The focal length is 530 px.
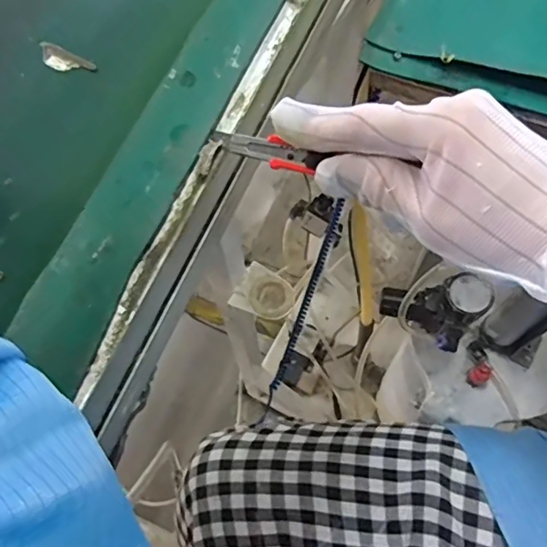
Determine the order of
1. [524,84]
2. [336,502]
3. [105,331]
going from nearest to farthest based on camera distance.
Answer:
[105,331] < [524,84] < [336,502]

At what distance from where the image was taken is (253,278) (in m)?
0.490

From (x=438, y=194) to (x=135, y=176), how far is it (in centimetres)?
15.2

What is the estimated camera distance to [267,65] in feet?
0.991

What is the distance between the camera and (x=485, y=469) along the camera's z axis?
1.290 feet

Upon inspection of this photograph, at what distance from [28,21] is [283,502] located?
367mm

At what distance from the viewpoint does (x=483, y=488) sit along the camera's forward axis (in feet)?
1.260

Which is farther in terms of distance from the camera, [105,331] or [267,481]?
[267,481]

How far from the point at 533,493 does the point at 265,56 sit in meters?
0.342

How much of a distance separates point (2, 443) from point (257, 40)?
0.240m

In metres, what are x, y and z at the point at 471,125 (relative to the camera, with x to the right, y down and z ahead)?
(0.078, -0.059, 0.211)

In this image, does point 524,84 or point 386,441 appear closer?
point 524,84

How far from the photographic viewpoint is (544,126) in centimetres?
34.0

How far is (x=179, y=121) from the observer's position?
0.288 meters

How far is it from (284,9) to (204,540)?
1.228 ft

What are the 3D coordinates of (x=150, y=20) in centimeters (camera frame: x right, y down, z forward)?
(-7.5, -15.4, 32.5)

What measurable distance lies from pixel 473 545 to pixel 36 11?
45.7cm

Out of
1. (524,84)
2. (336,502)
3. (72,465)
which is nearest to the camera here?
(72,465)

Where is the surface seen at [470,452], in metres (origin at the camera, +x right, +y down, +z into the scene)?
(0.150, 0.137, 0.407)

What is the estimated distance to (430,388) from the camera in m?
0.553

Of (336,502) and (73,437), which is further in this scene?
(336,502)

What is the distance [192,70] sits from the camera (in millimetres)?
301

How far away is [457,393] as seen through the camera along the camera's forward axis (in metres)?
0.545
